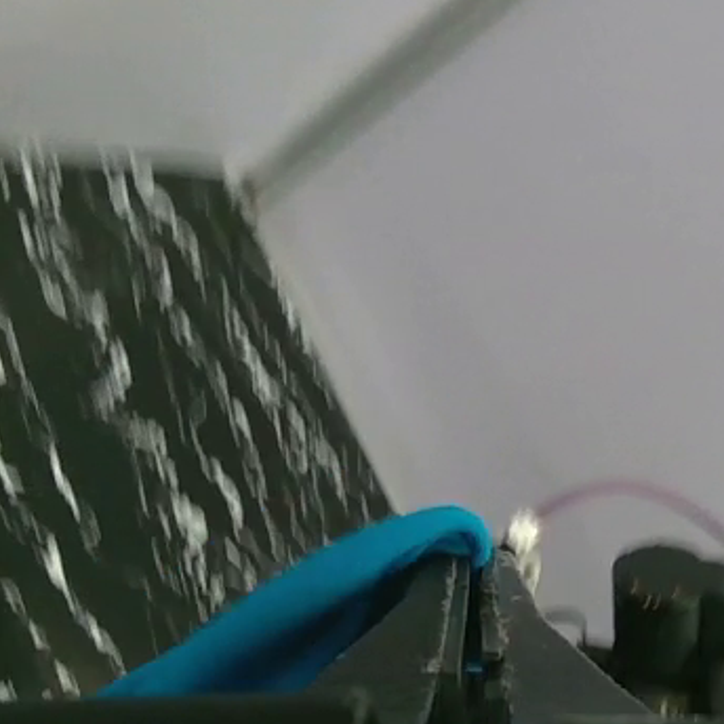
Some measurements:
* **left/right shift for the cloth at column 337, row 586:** 2.0cm left.
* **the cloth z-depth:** 12.0cm.
